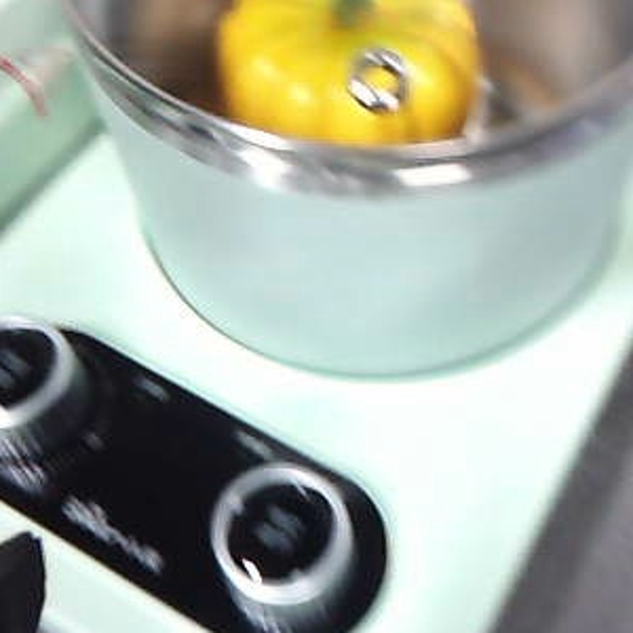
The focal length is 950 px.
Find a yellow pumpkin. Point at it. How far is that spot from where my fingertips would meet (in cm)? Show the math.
Where the fingertips would meet: at (389, 560), depth ~ 12.3 cm
Yellow pumpkin: at (344, 49), depth ~ 26.7 cm
Ahead = object depth - fingertip depth = 26.7 - 12.3 = 14.4 cm
Right of the fingertips ~ -1.1 cm
Down from the fingertips ~ -10.9 cm
Total distance = sqrt(ahead**2 + right**2 + down**2) = sqrt(14.4**2 + (-1.1)**2 + (-10.9)**2) = 18.1 cm
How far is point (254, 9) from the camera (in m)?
0.278
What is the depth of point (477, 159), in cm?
20.2
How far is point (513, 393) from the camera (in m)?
0.270
